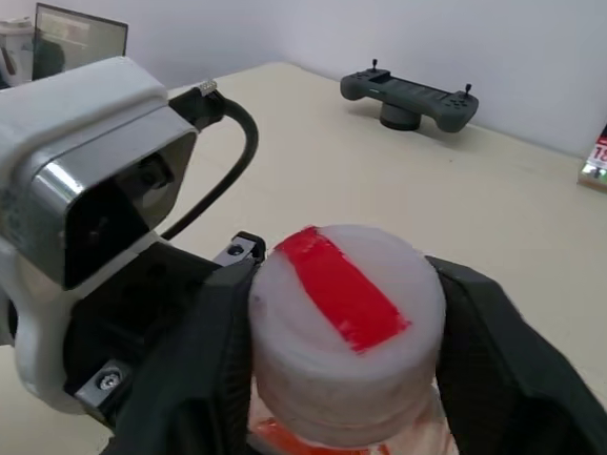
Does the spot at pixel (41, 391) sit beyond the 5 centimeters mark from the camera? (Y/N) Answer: Y
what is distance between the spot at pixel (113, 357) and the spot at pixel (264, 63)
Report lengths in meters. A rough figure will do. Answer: around 0.87 meters
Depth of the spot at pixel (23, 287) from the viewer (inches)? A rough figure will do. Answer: around 4 inches
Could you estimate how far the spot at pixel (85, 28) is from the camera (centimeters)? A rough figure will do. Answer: around 92 centimeters
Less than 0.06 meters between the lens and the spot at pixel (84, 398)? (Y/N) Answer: N
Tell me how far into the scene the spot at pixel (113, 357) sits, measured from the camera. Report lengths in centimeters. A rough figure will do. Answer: around 11 centimeters
